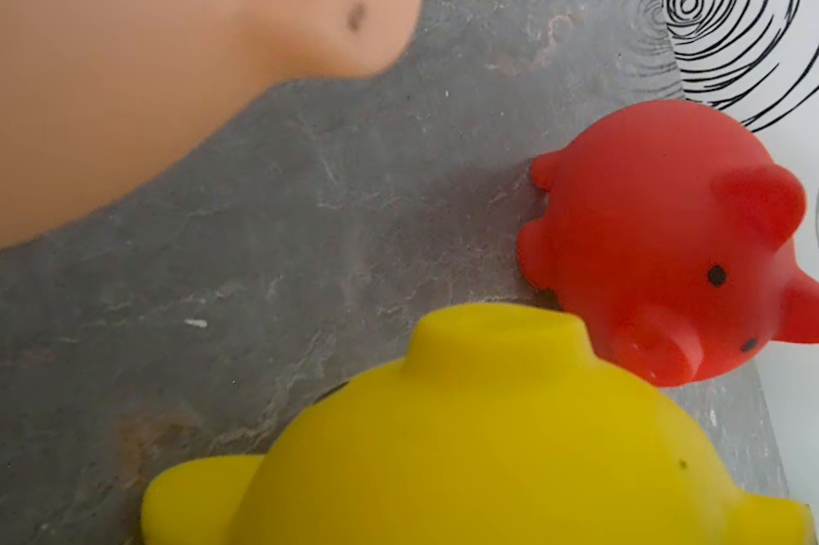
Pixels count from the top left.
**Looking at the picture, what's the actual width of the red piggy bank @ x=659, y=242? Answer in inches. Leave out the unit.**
4.2

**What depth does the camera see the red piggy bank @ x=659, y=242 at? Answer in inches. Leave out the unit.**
9.5

